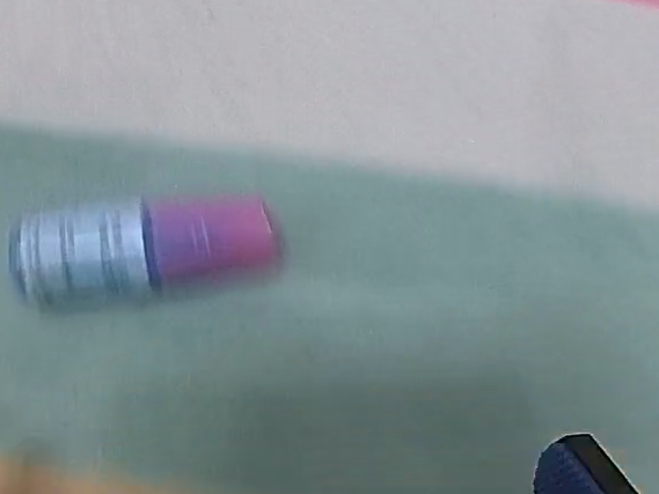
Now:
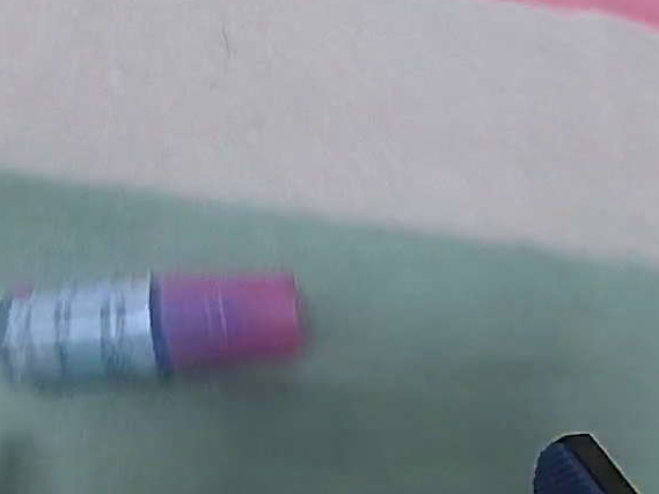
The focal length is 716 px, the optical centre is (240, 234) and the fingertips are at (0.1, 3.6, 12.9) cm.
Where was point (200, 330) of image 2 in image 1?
[185, 246]
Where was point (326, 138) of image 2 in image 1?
[298, 91]
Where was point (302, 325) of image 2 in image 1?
[275, 240]
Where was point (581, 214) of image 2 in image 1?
[534, 157]
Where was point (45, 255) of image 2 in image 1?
[49, 193]
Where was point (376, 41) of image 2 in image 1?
[347, 8]
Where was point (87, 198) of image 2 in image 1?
[86, 147]
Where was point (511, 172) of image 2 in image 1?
[470, 121]
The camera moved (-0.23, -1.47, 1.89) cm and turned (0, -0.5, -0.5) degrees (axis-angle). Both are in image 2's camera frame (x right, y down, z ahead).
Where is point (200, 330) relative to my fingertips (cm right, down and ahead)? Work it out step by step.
In image 1: (185, 246)
Lens distortion: small
Without the rotation = (185, 246) rotated by (0, 0.5, 0.5) degrees = (191, 246)
Shift in y = 246 - 330 = -84 px
Pixels from centre = 246 - 234 = 12 px
Depth = (focal length × move down - pixels from centre × move ahead) / shift = (716 × (-1.47) - 12 × 1.89) / (-84) = (-1052.52 - 22.68) / (-84) = -1075.2 / (-84) = 12.8 cm
Right of the camera = (x - centre x) × depth / focal length = (200 - 240) × 12.8 / 716 = -0.7 cm
Down from the camera = (y - centre y) × depth / focal length = (330 - 234) × 12.8 / 716 = 1.7 cm
From the fingertips = (right, down, depth) - fingertips = (-0.7, 1.7, 12.8) - (0.1, 3.6, 12.9) = (-0.8, -1.9, -0.1) cm
Between the fingers? no
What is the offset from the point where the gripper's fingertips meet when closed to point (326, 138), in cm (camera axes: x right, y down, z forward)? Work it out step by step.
In image 1: (298, 91)
Lens distortion: small
Without the rotation = (298, 91) rotated by (0, 0.5, 0.5) degrees = (306, 91)
Shift in y = 91 - 138 = -47 px
Pixels from centre = 91 - 234 = -143 px
Depth = (focal length × move down - pixels from centre × move ahead) / shift = (716 × (-1.47) - (-143) × 1.89) / (-47) = (-1052.52 - (-270.27)) / (-47) = -782.25 / (-47) = 16.6 cm
Right of the camera = (x - centre x) × depth / focal length = (326 - 240) × 16.6 / 716 = 2.0 cm
Down from the camera = (y - centre y) × depth / focal length = (138 - 234) × 16.6 / 716 = -2.2 cm
From the fingertips = (right, down, depth) - fingertips = (2.0, -2.2, 16.6) - (0.1, 3.6, 12.9) = (1.9, -5.8, 3.7) cm
Between the fingers? no
